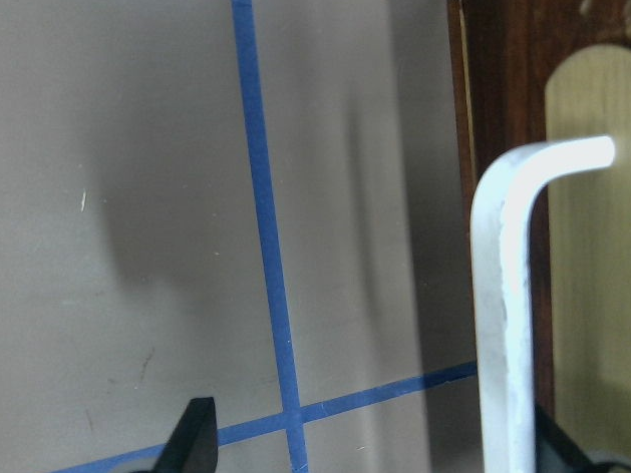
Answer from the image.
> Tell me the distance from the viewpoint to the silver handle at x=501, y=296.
About 12.8 cm.
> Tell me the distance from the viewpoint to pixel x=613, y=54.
About 14.6 cm.
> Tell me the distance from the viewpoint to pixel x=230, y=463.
About 25.4 cm.
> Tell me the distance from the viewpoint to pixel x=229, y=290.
About 24.1 cm.
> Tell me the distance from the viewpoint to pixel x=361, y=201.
About 25.8 cm.
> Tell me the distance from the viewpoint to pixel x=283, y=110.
About 23.8 cm.
